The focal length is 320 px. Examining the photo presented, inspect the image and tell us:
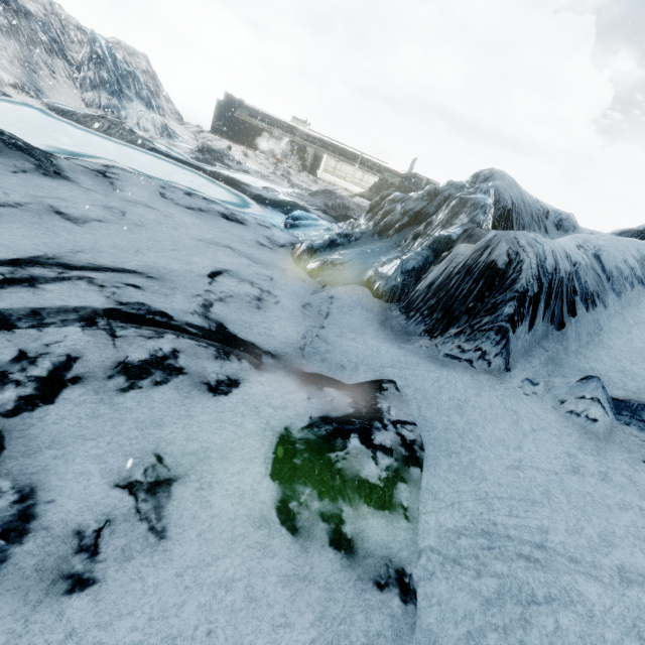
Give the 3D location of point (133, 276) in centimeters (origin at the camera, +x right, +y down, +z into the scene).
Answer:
(-343, -83, 586)

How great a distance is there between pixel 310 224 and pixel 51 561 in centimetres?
1444

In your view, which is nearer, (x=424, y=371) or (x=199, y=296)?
(x=424, y=371)

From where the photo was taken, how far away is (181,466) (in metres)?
3.03

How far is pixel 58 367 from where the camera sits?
127 inches

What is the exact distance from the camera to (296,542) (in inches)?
112

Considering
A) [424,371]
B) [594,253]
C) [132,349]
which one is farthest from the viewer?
[594,253]

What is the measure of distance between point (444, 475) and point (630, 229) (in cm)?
2022

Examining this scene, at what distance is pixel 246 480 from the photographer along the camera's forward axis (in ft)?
10.3

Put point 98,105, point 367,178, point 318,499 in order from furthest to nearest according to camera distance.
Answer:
point 367,178 → point 98,105 → point 318,499

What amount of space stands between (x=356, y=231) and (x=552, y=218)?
7.43m

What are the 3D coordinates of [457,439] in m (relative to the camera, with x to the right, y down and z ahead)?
(1.77, 1.55, 4.25)

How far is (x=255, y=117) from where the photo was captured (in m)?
44.0

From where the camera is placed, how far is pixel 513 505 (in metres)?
3.52

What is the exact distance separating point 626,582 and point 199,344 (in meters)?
5.07

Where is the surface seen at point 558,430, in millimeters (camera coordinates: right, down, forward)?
(3292, 1509, 4492)

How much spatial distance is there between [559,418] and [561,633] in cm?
282

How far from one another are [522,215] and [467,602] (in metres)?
11.2

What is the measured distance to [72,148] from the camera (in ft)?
47.2

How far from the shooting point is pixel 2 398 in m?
2.81

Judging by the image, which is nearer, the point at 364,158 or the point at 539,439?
the point at 539,439

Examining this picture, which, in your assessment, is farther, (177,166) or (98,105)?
(98,105)

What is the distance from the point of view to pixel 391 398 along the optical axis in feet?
15.6
